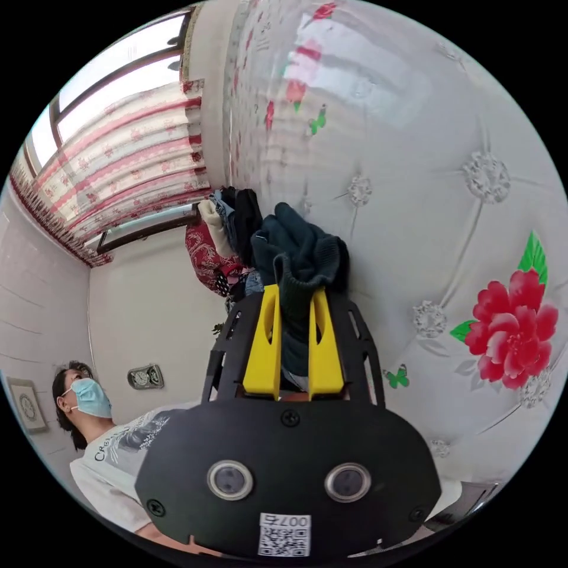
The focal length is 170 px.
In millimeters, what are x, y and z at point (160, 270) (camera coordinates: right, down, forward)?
(-1710, -259, 1888)

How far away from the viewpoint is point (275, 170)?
0.345 metres

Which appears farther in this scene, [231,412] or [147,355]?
[147,355]

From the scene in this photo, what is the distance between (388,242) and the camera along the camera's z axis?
135 millimetres

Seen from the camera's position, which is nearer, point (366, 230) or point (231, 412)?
point (231, 412)

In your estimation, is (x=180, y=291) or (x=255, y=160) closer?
(x=255, y=160)

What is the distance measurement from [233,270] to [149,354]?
1.489 m

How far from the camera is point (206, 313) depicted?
1924 mm

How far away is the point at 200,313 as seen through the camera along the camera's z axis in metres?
1.897

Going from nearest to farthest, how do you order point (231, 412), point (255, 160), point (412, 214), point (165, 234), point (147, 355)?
point (231, 412) < point (412, 214) < point (255, 160) < point (147, 355) < point (165, 234)

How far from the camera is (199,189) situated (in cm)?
154.4

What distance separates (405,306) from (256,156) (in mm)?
616

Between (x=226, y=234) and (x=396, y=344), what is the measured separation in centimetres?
95.8

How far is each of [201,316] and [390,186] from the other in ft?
7.059

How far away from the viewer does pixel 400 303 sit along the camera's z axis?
136 millimetres

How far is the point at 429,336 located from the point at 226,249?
103.3 centimetres

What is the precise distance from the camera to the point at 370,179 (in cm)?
12.9

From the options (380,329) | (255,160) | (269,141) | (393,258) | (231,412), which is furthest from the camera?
(255,160)

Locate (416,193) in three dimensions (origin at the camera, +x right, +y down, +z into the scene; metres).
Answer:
(0.103, -0.075, 0.092)

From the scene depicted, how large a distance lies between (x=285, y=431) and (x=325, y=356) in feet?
0.122

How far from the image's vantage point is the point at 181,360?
1629 mm

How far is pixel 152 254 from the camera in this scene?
1905 millimetres

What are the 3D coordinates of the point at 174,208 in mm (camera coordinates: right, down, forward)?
(-1332, -975, 1598)
